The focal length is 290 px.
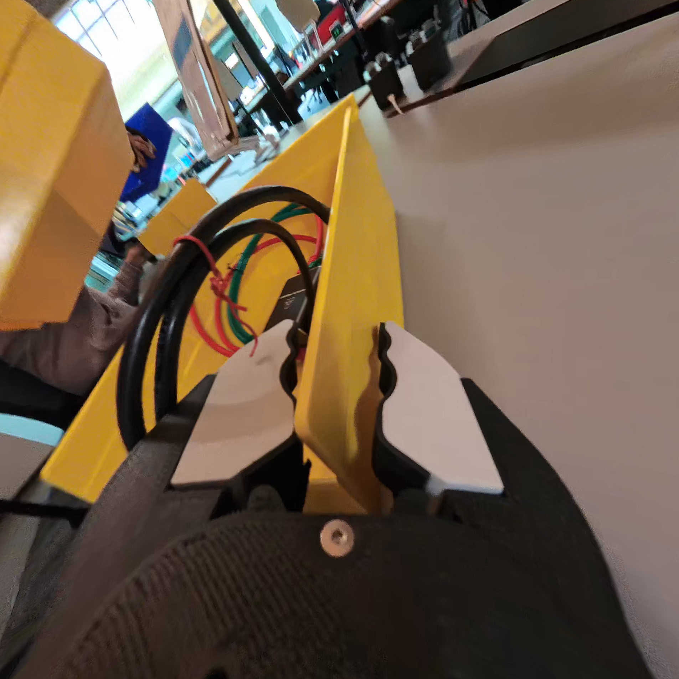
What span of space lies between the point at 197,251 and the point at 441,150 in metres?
0.318

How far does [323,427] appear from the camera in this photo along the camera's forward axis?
8.9 centimetres

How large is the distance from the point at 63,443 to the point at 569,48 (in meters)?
0.544

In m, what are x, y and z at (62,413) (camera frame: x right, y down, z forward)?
(-0.787, 0.213, 0.815)

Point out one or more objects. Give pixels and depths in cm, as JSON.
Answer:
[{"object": "large bin", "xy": [45, 183], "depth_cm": 26.1}, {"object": "switch", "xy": [293, 298], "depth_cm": 30.6}]

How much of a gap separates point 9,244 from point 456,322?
378mm

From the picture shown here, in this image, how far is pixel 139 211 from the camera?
352.4 cm

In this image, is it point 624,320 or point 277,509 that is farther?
point 624,320

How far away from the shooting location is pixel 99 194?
33.2cm

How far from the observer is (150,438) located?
72mm

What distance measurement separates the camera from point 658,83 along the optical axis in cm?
19.1

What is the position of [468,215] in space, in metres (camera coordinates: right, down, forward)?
(0.104, -0.099, 0.229)

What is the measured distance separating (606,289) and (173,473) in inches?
7.65

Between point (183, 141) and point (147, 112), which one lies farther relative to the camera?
point (183, 141)

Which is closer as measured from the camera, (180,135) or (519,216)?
(519,216)

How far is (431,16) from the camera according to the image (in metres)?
1.566

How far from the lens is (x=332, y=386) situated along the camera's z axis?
99 mm

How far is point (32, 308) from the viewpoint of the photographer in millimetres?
289
